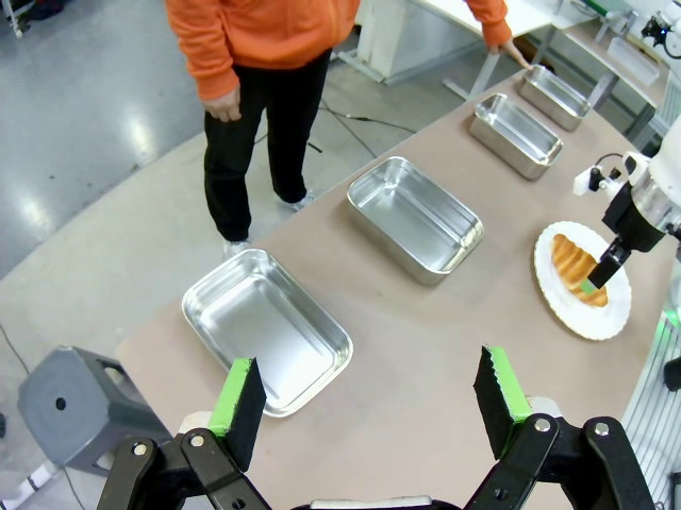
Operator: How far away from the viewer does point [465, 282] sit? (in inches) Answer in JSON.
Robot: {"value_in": 21.3}
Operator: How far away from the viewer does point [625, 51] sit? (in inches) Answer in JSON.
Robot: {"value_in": 45.2}
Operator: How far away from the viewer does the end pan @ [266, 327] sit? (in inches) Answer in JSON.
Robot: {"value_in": 18.4}
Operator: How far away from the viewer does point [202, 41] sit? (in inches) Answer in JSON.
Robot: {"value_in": 23.7}
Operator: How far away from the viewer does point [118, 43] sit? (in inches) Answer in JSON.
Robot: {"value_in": 82.9}
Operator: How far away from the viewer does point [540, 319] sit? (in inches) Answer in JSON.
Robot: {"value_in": 20.8}
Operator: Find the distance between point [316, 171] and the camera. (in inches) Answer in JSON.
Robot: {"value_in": 69.6}
